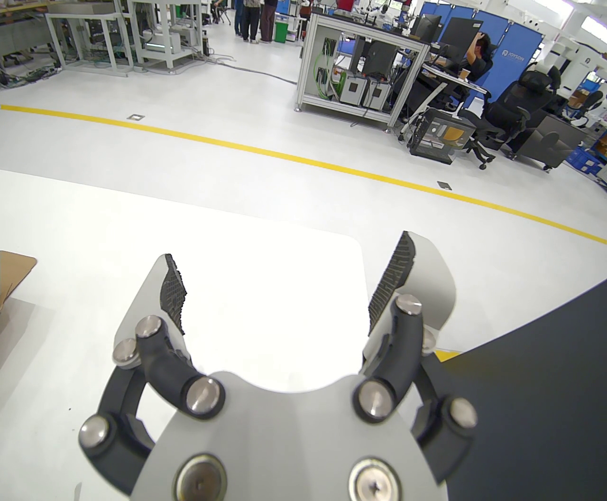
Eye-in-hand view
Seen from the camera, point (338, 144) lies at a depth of 219.9 cm.
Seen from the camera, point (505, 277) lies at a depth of 140.4 cm.
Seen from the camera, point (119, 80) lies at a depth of 252.0 cm.
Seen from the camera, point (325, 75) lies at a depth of 240.0 cm.
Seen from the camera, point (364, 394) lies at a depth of 5.7 cm.
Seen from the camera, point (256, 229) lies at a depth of 43.8 cm.
